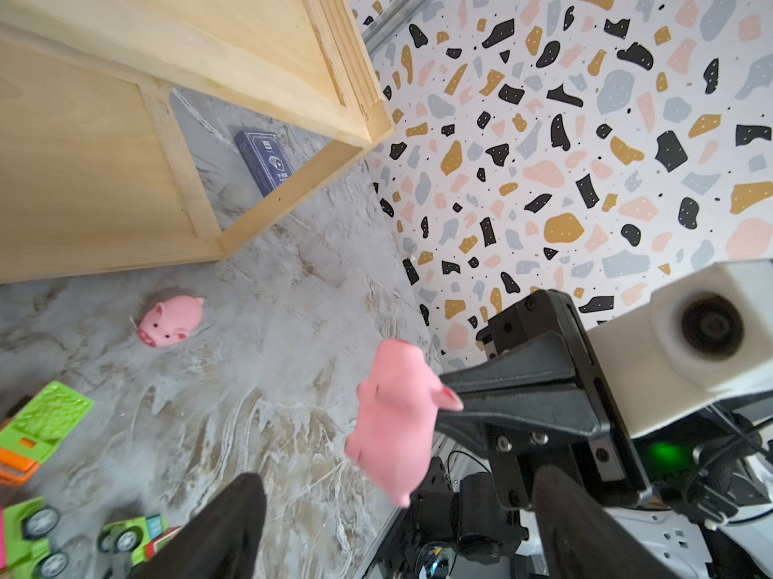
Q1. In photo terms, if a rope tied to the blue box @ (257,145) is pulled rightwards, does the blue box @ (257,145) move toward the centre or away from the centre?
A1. toward the centre

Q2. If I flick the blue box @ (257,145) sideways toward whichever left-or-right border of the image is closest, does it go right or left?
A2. left

